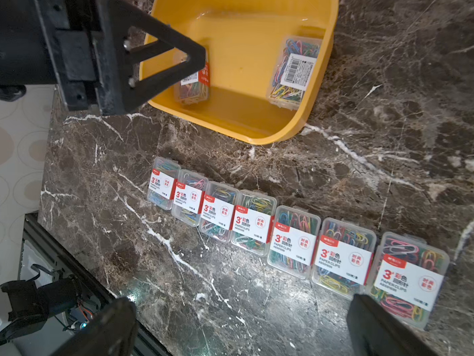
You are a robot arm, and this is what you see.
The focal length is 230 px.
**Is the gripper going to be short of the shallow yellow plastic tub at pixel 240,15 even after moving 40 centimetres in the direction it points? Answer in JSON.**
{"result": false}

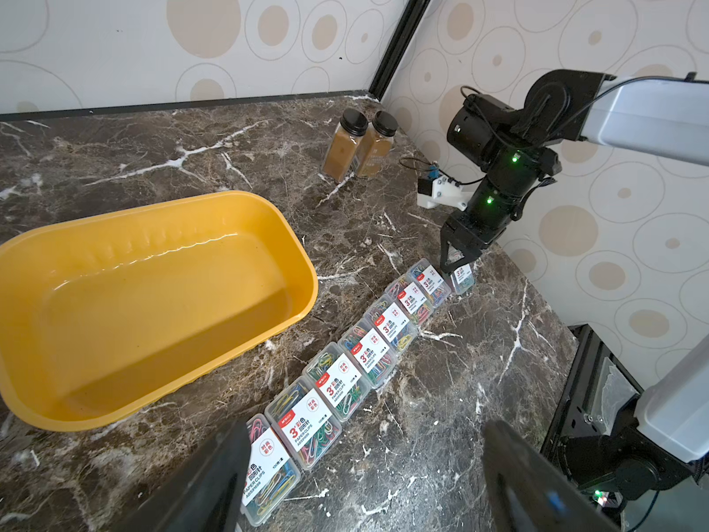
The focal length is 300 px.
**Is the gripper going to be short of the brown jar at pixel 352,126 even after moving 91 centimetres in the direction it points? Answer in JSON.**
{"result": false}

